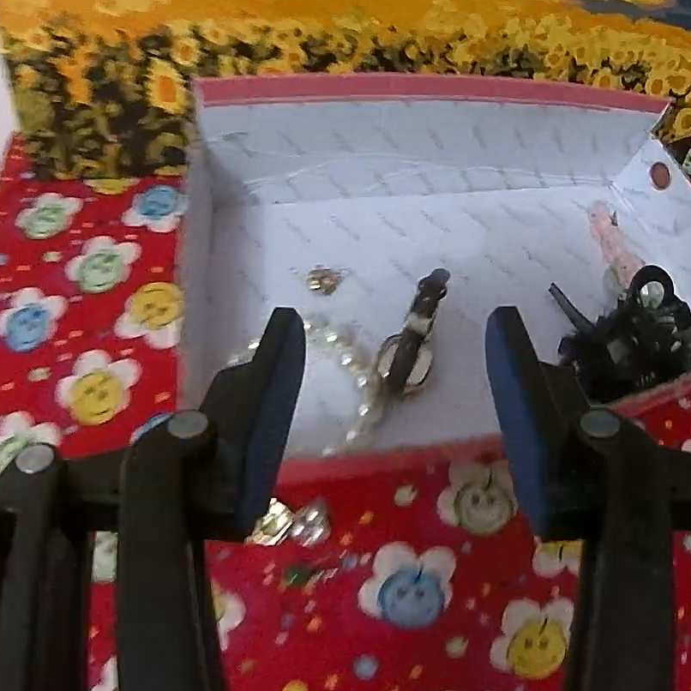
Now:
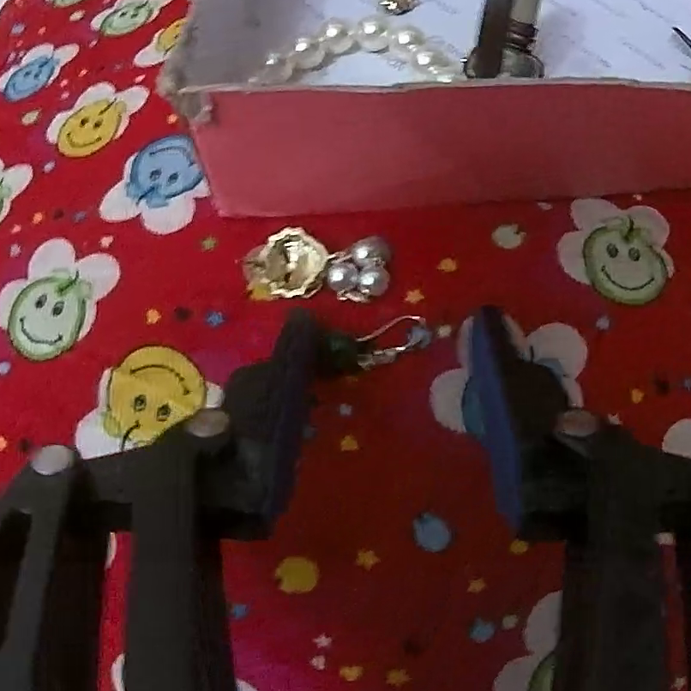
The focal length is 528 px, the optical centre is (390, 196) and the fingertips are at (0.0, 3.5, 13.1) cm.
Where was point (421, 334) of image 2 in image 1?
[350, 561]
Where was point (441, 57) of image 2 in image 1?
[360, 351]
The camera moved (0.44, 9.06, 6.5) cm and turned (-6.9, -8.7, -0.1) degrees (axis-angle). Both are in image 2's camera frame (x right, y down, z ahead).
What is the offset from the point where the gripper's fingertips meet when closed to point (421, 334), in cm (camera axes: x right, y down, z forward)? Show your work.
Same point in image 1: (350, 561)
Lens distortion: too large to triangulate
Depth by eye ≈ 12.5 cm
Right of the camera = (x - centre x) * depth / focal length = (421 - 390) * 12.5 / 528 = 0.7 cm
Down from the camera = (y - centre y) * depth / focal length = (334 - 196) * 12.5 / 528 = 3.3 cm
From the fingertips = (right, down, depth) - fingertips = (0.7, 3.3, 12.5) - (0.0, 3.5, 13.1) = (0.7, -0.2, -0.6) cm
Between the fingers? yes
